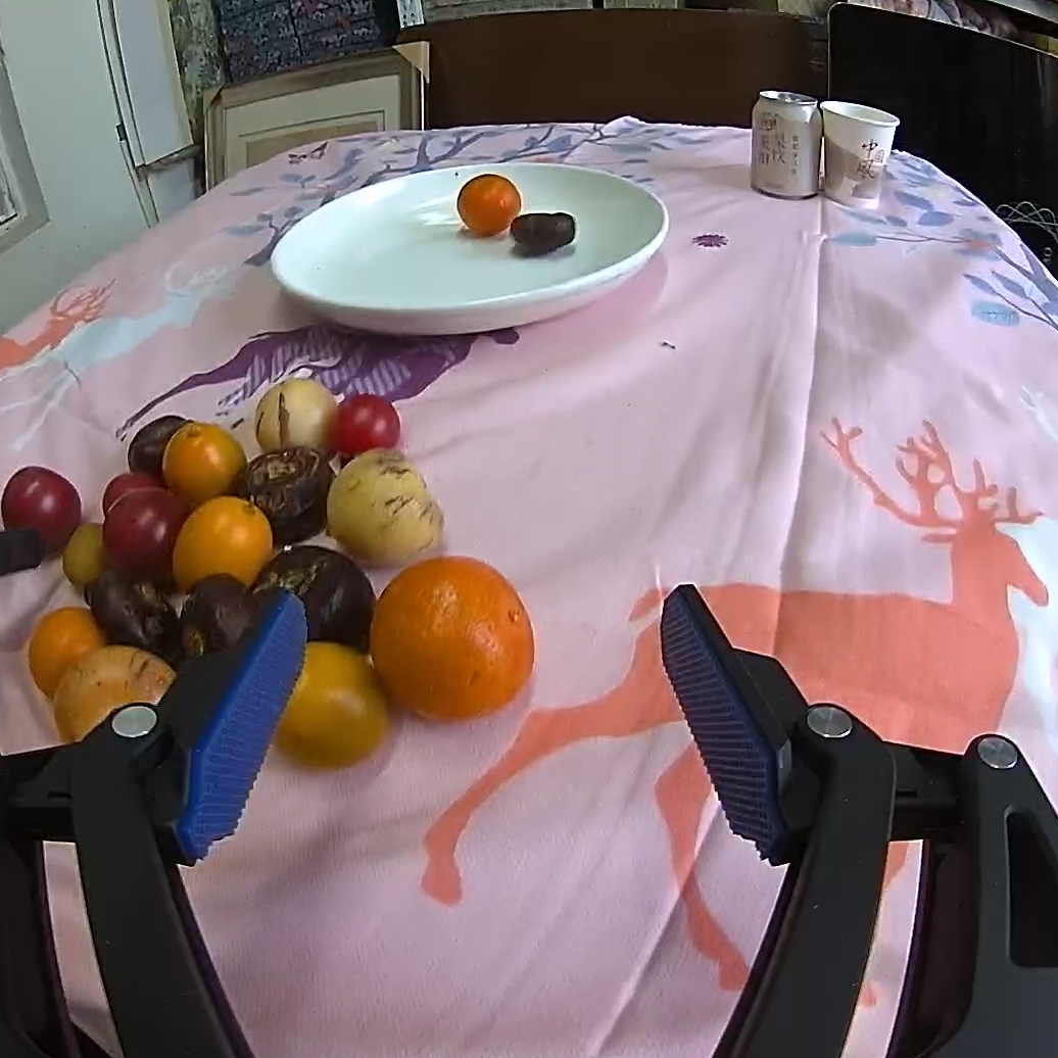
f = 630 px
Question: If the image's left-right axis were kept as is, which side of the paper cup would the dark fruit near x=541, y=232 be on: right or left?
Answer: Left.

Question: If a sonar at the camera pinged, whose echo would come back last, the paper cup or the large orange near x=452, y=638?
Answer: The paper cup.

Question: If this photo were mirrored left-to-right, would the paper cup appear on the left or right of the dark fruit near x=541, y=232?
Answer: Left.

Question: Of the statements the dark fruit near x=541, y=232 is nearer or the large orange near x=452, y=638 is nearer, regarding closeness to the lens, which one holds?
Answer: The large orange is nearer.

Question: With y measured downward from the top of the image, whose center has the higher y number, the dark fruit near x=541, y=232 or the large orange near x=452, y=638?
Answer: The large orange.

